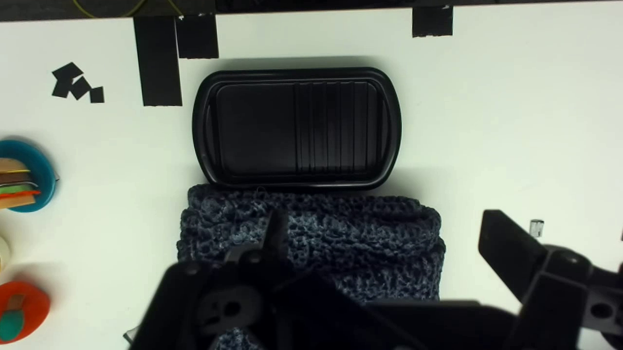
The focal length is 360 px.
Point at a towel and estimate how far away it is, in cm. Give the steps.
Location: (360, 243)
Endpoints: (180, 237), (443, 253)
Apparent size = sqrt((443 - 180)^2 + (253 - 237)^2) = 263 px
Actual size: about 32.4 cm
Distance from the camera = focal length * actual size / apparent size = 360 * 32.4 / 263 = 44.3 cm
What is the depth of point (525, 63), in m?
0.448
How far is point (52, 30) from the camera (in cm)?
45.1
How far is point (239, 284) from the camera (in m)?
0.111
